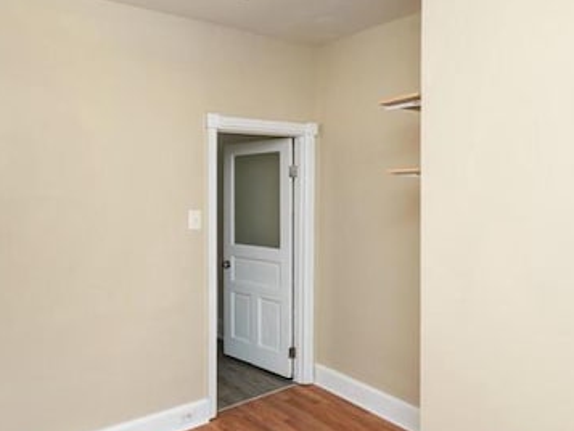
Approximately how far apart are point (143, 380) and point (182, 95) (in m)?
1.71

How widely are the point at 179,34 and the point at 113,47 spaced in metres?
0.43

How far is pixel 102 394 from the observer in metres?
2.55

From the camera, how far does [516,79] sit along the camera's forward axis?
5.98ft

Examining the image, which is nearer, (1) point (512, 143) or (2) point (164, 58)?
(1) point (512, 143)

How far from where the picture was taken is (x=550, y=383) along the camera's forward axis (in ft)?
5.82

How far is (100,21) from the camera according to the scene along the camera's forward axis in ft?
8.04

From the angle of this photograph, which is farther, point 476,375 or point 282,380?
point 282,380

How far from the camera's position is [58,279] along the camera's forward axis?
2.38m

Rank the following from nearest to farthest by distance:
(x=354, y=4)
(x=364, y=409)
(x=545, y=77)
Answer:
(x=545, y=77), (x=354, y=4), (x=364, y=409)

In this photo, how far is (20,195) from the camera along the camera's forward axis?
7.36 feet

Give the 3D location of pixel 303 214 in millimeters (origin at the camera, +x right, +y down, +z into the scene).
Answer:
(108, -11, 3488)

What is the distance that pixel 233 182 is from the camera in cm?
399

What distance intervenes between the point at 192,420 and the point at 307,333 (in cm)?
107

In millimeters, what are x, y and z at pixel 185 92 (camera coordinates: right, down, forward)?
(-628, -758, 2802)

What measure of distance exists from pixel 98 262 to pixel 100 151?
0.61 metres

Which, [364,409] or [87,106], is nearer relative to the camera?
[87,106]

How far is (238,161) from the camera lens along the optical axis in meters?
3.96

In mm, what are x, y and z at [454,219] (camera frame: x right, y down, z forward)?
(701, 13, 2050)

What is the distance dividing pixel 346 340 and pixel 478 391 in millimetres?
1465

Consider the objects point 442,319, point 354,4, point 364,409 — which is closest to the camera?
point 442,319

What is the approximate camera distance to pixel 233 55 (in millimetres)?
3012

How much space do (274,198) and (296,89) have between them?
2.78 ft
